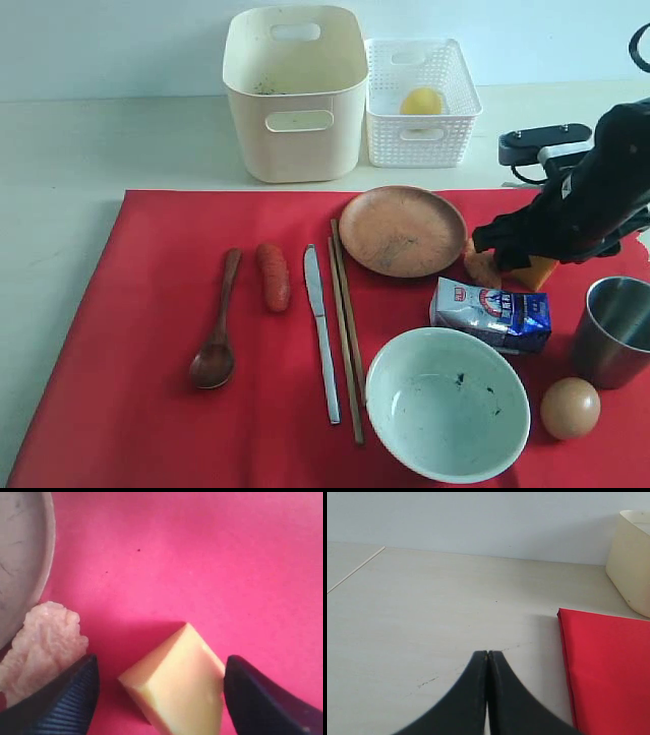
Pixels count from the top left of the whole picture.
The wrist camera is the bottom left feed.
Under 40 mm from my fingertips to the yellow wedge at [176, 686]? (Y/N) Y
